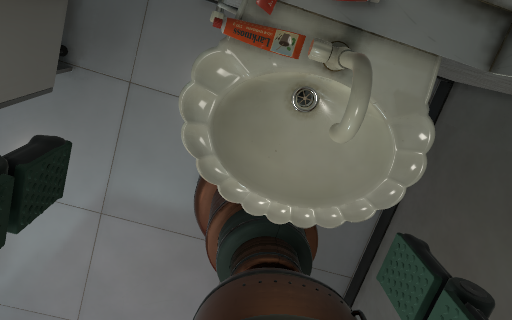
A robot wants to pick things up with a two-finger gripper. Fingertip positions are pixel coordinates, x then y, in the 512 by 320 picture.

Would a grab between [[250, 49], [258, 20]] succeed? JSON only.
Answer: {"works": true}

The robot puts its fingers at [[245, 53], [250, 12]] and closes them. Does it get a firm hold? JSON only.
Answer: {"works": true}

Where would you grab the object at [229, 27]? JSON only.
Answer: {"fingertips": [[247, 55], [259, 12]]}

